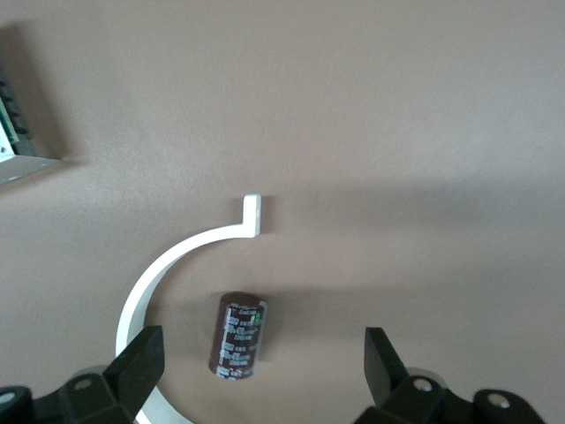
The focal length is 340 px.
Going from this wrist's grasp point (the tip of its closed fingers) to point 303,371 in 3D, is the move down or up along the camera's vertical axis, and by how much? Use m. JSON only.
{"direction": "down", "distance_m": 0.046}

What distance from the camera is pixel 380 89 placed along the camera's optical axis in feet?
0.717

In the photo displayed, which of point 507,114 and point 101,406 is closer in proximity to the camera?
point 101,406

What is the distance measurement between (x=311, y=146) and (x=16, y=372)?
0.257m

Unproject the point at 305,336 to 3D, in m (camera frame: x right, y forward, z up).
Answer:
(0.013, 0.234, -0.083)

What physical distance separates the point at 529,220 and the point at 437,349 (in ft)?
0.348

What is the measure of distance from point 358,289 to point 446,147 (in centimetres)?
10.9

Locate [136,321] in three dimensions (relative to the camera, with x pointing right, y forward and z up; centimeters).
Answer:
(-9.6, 21.9, -6.8)

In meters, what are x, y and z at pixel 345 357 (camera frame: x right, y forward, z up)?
(0.042, 0.235, -0.097)

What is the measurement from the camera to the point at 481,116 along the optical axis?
219 mm

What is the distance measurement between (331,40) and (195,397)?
257 millimetres

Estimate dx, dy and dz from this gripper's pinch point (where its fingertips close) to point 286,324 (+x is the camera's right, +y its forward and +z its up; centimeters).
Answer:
(1.1, 6.9, -1.2)

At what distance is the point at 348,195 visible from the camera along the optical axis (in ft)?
0.738

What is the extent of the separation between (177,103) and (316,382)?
0.210m

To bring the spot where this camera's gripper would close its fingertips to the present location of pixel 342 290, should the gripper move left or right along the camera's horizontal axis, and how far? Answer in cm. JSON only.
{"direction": "right", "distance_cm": 4.9}

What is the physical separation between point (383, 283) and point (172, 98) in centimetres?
18.5

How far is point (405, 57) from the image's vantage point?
217mm

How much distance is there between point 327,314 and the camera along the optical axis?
0.232 m

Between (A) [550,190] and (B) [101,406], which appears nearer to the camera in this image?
(B) [101,406]

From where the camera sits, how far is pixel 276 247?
0.228 meters

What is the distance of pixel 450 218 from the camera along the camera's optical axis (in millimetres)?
225

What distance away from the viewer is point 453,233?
0.742 feet

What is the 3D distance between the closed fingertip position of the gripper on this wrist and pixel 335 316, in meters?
0.082

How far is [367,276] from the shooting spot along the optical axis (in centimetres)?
22.9
